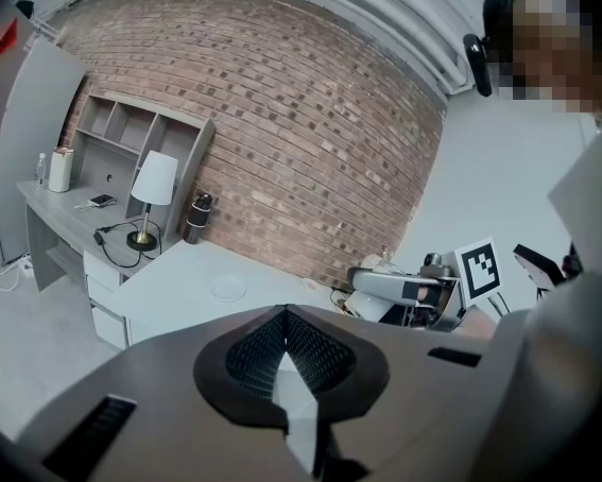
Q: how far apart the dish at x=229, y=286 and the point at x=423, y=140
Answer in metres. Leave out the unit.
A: 1.527
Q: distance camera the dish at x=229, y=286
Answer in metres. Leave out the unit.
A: 0.582
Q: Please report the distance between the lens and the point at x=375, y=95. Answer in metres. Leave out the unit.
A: 0.745
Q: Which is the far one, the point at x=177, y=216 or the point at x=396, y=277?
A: point at x=177, y=216
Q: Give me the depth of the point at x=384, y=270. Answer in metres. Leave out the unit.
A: 0.190
